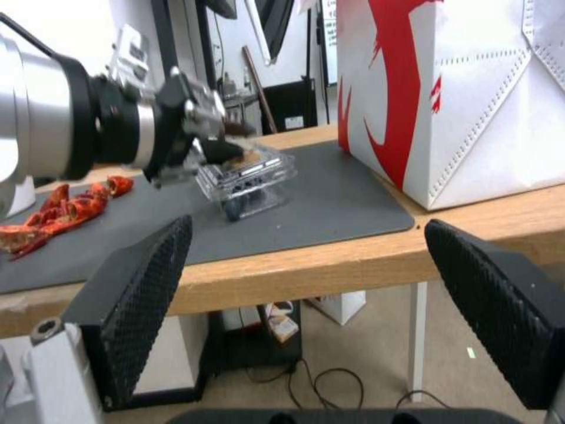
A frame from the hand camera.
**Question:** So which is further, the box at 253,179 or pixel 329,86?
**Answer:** pixel 329,86

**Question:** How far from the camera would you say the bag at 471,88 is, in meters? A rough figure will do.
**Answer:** 0.23

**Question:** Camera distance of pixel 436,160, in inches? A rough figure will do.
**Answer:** 10

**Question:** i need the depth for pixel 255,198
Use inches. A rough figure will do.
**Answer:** 13

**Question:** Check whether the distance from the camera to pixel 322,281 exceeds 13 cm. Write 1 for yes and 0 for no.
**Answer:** 1

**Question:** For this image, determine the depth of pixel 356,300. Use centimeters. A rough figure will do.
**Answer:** 140

